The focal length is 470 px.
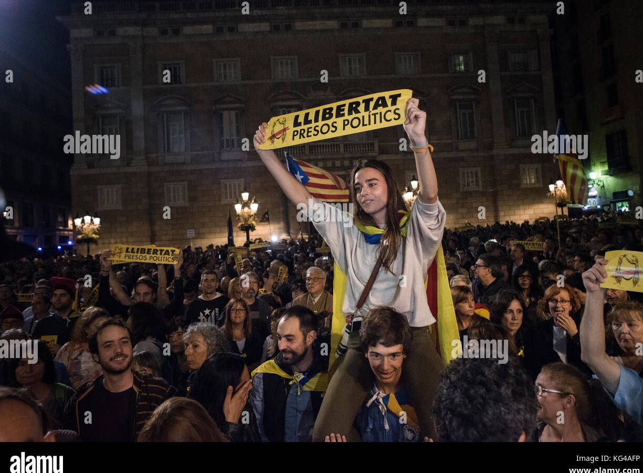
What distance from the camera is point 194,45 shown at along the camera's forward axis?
25954 mm

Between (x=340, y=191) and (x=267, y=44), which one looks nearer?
(x=340, y=191)

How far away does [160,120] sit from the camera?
2580 cm

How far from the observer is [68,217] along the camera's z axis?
1528 inches

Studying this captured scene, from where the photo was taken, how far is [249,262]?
9.85 meters

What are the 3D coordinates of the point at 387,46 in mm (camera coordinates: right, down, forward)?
(3747, -10723, 26326)

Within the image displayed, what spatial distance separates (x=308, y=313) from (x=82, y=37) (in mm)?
28003

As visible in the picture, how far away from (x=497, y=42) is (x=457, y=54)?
7.87ft

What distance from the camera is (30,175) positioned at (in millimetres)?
33386

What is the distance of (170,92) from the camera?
25.9 metres

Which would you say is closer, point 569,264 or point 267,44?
point 569,264

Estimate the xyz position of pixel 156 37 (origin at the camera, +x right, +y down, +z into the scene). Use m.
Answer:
(-9.05, -10.92, 25.64)

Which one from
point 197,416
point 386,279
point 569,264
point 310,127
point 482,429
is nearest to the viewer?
point 482,429

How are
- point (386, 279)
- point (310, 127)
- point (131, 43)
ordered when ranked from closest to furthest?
1. point (386, 279)
2. point (310, 127)
3. point (131, 43)

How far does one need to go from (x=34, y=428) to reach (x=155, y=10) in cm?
2825

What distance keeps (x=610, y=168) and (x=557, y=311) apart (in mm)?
31036

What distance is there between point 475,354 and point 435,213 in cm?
115

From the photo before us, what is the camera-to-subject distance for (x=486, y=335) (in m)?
3.36

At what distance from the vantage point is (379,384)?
273 centimetres

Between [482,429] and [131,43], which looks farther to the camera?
[131,43]

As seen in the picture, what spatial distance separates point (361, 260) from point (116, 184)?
25216 millimetres

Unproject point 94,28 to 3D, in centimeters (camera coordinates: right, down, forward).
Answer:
(-1236, -1134, 2543)

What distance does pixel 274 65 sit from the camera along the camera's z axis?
2617cm
